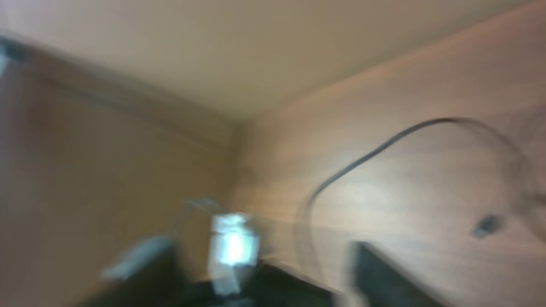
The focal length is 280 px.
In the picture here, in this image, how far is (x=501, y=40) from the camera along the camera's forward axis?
0.44 metres

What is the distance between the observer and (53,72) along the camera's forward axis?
2.684 feet

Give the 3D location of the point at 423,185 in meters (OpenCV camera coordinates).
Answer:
(0.265, 0.056, 0.476)

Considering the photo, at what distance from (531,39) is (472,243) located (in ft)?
1.04

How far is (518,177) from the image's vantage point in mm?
377

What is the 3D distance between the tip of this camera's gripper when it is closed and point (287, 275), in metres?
0.21

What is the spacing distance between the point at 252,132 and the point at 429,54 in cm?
63.1

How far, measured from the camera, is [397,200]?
0.51 meters

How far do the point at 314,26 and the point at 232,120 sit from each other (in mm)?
623

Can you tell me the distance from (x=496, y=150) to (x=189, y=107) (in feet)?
3.00

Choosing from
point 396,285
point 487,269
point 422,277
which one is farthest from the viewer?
point 422,277

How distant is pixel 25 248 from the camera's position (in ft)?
2.46

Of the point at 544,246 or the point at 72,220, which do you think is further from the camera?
the point at 72,220

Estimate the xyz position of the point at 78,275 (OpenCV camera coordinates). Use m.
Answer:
(-0.564, 0.359, 0.803)

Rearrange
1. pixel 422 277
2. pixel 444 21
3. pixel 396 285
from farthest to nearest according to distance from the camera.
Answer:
pixel 444 21 > pixel 422 277 > pixel 396 285

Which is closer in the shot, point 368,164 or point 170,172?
point 368,164

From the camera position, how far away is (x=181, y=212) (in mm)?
982

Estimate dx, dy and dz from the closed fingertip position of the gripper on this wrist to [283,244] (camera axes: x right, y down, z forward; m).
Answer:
(0.035, 0.201, 0.617)

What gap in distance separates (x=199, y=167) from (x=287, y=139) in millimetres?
390

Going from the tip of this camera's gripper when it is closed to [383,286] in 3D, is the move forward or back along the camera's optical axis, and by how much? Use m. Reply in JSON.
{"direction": "back", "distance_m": 0.023}

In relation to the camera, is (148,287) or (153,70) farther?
(153,70)

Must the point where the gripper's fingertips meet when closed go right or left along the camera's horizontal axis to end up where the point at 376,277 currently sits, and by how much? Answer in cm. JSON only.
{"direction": "right", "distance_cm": 2.9}

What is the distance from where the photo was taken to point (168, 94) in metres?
0.99

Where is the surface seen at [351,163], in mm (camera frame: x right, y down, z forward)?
(180, 23, 617)

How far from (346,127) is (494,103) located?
28.6cm

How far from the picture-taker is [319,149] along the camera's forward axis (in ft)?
2.33

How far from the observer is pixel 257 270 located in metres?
0.29
